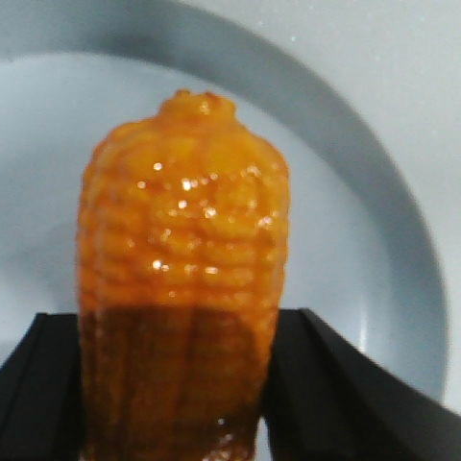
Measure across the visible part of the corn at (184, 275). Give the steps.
True span ~ 3.9 cm
Opposite edges: (78, 275), (284, 275)
Span in the image = 284 - 78 = 206 px
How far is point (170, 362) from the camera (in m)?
0.085
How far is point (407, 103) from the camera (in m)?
0.125
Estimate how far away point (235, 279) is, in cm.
8.4
